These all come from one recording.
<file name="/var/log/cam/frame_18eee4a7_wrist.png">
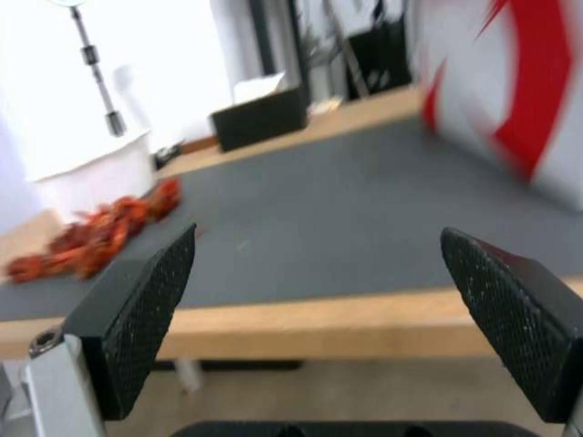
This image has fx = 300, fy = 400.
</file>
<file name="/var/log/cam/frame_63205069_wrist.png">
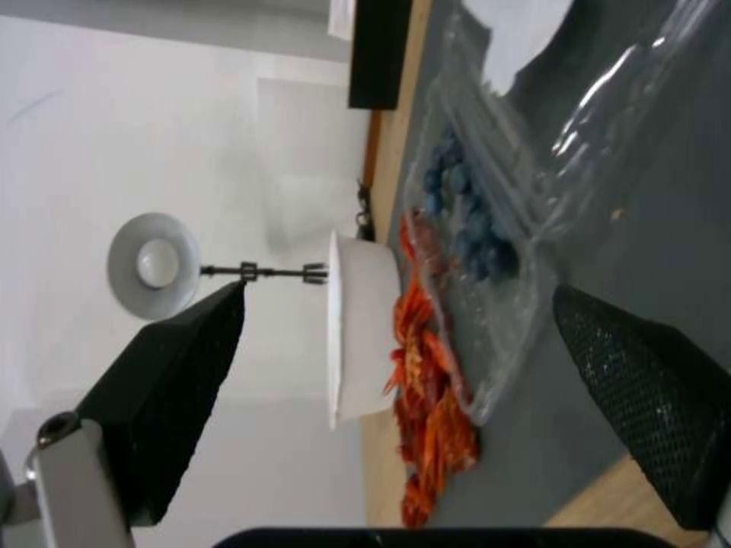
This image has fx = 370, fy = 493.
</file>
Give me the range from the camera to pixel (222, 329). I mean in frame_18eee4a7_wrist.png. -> Its depth is about 233 millimeters.
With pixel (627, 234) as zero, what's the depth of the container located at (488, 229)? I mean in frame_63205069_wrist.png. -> 87 millimeters more distance.
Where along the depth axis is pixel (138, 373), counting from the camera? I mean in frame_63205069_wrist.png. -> I'd estimate 76 millimeters.
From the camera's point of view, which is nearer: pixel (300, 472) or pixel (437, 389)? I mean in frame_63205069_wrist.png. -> Should be pixel (437, 389).
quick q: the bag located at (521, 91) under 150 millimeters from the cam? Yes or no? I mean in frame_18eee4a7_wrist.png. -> no
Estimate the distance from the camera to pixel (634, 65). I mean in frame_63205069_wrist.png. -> The camera is 153 millimeters from pixel (634, 65).
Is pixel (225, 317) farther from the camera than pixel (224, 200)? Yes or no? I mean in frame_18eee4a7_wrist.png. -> no
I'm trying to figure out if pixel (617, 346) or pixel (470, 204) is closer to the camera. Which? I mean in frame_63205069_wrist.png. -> Pixel (617, 346) sits closer.
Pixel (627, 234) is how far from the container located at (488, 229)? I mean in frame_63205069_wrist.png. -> The distance is about 92 millimeters.
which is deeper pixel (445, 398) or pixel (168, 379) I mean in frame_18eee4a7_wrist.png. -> Looks like pixel (168, 379).
